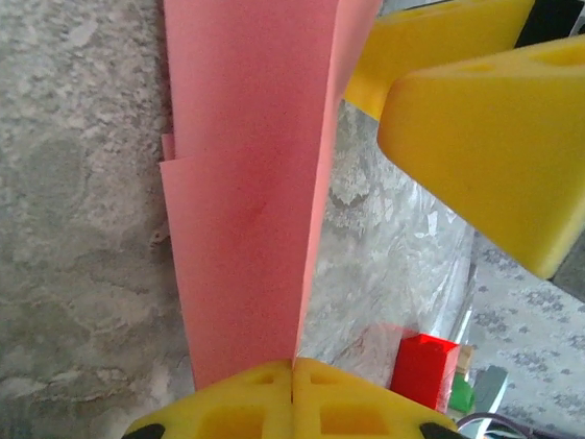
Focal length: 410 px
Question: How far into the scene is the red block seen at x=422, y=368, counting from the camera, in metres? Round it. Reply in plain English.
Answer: From where the picture was taken, the red block seen at x=422, y=368 is about 0.28m away.

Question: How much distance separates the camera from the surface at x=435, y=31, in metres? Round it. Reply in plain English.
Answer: From the lens, the surface at x=435, y=31 is about 0.12m away.

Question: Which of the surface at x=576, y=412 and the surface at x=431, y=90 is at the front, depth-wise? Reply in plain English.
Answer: Comparing how far the surface at x=576, y=412 and the surface at x=431, y=90 are from the camera, the nearer is the surface at x=431, y=90.

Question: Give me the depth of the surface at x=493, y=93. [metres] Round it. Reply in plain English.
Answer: Along the camera's viewing axis, the surface at x=493, y=93 is 0.07m out.

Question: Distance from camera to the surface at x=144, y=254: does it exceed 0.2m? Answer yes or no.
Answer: No

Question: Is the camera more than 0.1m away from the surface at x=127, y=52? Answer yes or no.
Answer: No

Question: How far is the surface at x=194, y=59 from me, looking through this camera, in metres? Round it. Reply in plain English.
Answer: The estimated depth of the surface at x=194, y=59 from the camera is 0.08m.

